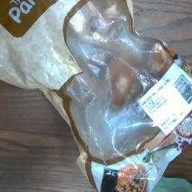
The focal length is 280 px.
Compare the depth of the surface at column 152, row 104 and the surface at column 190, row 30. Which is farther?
The surface at column 190, row 30
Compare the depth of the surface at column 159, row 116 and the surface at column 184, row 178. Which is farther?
The surface at column 184, row 178
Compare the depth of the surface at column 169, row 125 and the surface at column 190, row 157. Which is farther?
The surface at column 190, row 157
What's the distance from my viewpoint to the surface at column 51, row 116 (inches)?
Approx. 10.0 in
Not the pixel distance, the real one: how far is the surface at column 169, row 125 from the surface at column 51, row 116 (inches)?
Approx. 4.0 in
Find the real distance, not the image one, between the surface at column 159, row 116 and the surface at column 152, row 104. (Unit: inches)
Approx. 0.5 in
